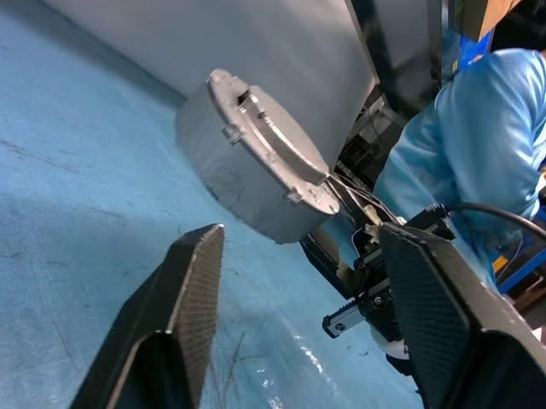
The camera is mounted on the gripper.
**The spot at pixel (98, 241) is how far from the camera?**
approx. 20.2cm

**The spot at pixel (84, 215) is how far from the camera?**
approx. 21.0cm

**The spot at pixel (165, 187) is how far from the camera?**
approx. 32.0cm

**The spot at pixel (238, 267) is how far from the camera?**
approx. 29.5cm

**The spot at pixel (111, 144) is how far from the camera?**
approx. 31.0cm

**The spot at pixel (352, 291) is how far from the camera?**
approx. 20.5cm

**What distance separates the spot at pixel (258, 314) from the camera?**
approx. 26.1cm

